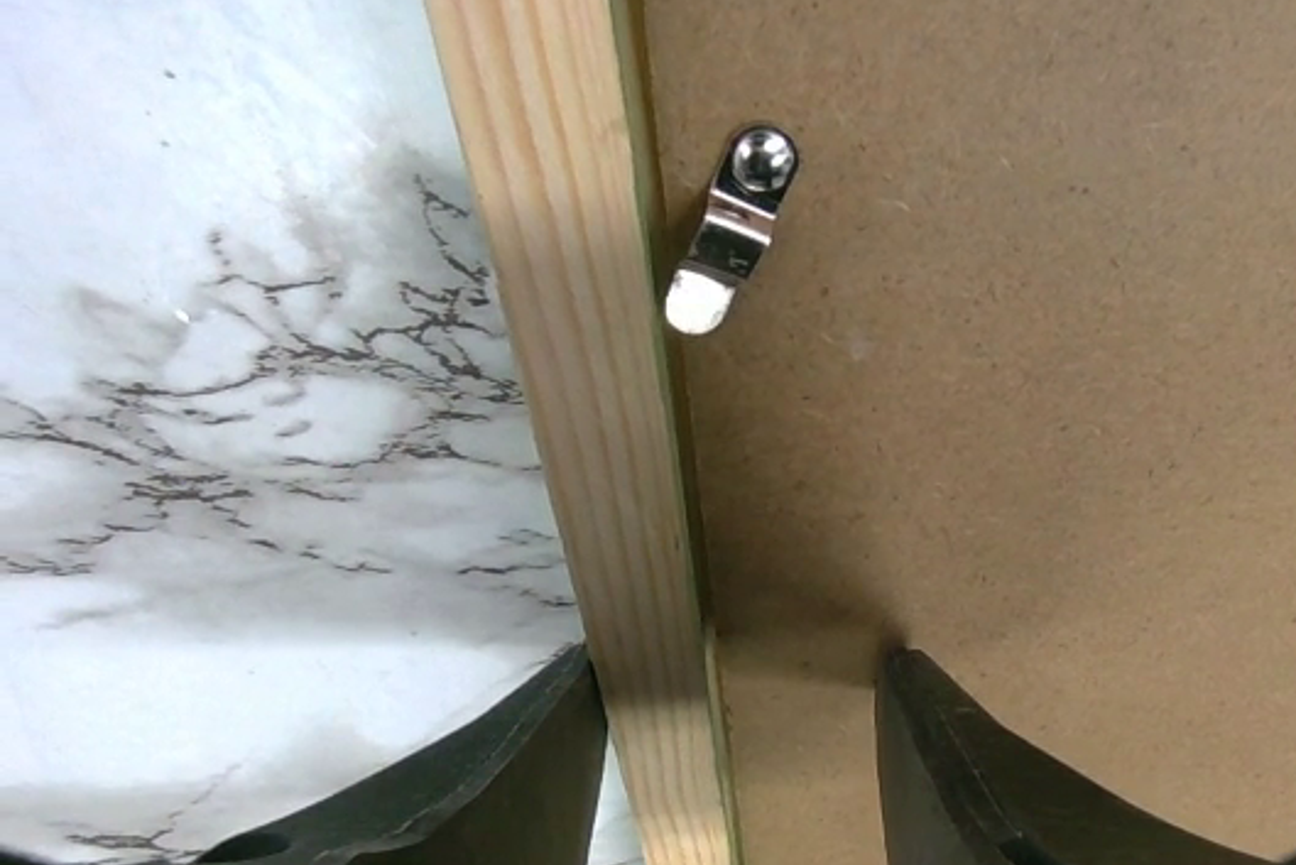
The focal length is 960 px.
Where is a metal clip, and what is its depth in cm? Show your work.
Position in the image: (760, 165)
Opposite edges: (692, 333), (773, 128)
Apparent size = sqrt((773 - 692)^2 + (333 - 128)^2) = 220 px
Actual size ≈ 2.4 cm
Depth = focal length * actual size / apparent size = 960 * 2.4 / 220 = 10.5 cm
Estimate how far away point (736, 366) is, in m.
0.12
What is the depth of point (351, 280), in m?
0.11
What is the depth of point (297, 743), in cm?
16.6
